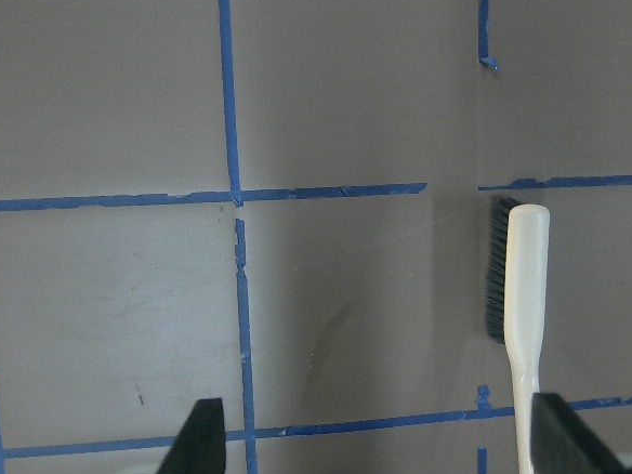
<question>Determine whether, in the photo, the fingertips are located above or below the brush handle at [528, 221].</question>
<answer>below</answer>
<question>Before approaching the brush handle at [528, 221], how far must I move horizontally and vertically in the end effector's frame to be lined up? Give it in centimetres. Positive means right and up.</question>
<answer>(16.1, 3.1)</answer>
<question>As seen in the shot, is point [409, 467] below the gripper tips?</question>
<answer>yes</answer>
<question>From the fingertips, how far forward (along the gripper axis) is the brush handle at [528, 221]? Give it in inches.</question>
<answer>11.9</answer>
